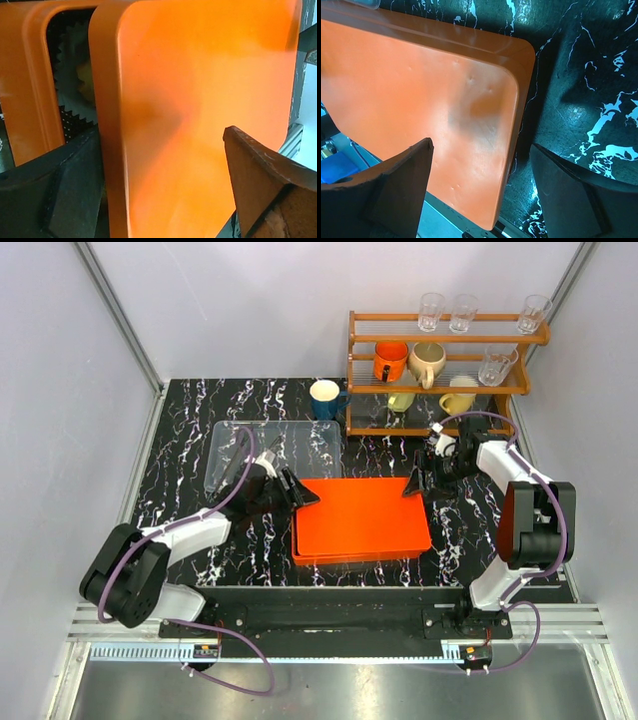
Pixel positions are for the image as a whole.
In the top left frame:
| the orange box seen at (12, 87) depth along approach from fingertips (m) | 0.009 |
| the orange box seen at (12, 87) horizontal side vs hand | left |
